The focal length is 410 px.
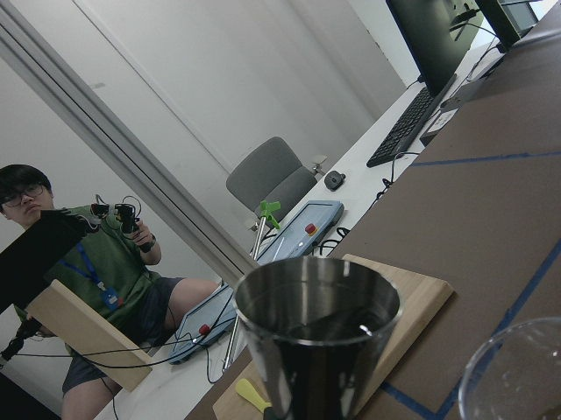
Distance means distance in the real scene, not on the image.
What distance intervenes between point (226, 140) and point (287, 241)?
1.640 meters

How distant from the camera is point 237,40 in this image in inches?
107.21

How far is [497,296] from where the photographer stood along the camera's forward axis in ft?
1.445

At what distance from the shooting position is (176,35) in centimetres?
257.8

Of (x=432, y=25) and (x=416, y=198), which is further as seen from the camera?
(x=432, y=25)

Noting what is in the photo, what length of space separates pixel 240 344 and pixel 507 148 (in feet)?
2.269

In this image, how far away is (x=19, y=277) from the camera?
1119 millimetres

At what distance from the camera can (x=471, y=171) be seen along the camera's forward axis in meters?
0.662

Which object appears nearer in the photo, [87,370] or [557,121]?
[557,121]

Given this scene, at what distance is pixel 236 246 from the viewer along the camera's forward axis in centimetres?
68.6

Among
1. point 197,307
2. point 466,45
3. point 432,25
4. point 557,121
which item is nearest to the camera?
point 557,121

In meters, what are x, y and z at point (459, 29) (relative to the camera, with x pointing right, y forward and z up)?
(0.470, 1.068, 0.482)

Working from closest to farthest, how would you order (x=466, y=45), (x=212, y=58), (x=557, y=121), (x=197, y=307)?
(x=557, y=121)
(x=466, y=45)
(x=197, y=307)
(x=212, y=58)

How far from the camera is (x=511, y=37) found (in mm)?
1014

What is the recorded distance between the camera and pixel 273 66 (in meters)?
2.814

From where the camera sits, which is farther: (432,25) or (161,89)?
(161,89)

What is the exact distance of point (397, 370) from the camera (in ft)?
1.499

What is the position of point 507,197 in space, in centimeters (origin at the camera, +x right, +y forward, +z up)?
(30.8, 55.2, 2.0)

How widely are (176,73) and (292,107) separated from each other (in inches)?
31.78

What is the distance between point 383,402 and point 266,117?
8.275ft

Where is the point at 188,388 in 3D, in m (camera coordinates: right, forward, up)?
(-0.226, 1.001, -0.432)

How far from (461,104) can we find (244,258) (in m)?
0.685

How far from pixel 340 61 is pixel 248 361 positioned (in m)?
2.313
